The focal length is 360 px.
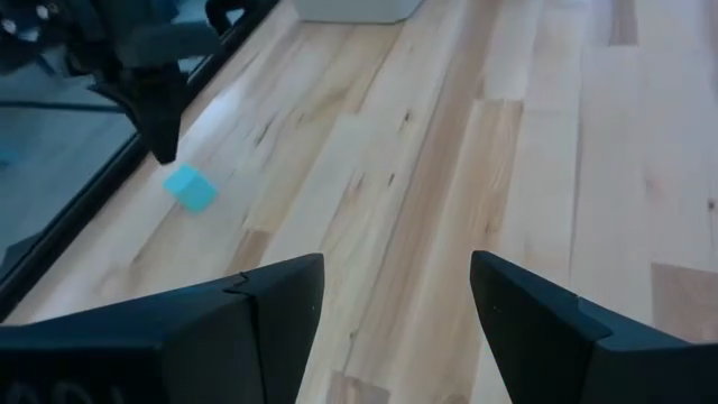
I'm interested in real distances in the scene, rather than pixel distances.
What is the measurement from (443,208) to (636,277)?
0.128 meters

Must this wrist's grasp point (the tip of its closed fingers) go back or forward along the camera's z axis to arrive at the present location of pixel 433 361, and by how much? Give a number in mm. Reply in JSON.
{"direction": "forward", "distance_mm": 108}

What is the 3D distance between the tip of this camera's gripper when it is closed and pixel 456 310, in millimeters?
141

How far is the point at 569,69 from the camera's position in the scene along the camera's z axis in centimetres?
33.4

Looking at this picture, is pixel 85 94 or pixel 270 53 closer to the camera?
pixel 270 53

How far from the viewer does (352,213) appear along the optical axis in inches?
11.79

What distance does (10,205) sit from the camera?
1932 millimetres

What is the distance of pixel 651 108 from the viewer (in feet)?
0.936

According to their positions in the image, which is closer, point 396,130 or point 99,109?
point 396,130

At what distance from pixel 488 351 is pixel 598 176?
15.2cm

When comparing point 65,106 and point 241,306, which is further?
point 65,106

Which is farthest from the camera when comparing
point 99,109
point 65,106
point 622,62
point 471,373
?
point 65,106

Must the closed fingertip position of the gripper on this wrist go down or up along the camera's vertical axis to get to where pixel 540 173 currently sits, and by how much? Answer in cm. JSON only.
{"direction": "up", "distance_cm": 4.4}

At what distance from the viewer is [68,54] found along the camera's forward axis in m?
0.250

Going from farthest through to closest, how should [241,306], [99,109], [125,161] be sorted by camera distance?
[99,109]
[125,161]
[241,306]

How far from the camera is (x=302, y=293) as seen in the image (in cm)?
8.4

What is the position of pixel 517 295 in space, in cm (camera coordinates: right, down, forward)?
(3.4, 1.9, 7.8)

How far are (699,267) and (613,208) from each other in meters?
0.056

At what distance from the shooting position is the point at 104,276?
1.085 ft

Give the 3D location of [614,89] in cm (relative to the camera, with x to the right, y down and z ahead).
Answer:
(21.4, -9.9, 30.6)

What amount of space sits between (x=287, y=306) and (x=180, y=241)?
299mm

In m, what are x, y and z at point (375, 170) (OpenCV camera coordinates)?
(0.011, -0.031, 0.322)

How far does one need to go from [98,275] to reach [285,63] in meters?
0.319

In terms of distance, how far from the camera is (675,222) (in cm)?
22.9

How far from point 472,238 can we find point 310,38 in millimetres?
374

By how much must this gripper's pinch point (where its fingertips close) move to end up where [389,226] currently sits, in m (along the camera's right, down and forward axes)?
(0.011, -0.003, 0.174)

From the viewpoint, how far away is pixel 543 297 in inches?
2.88
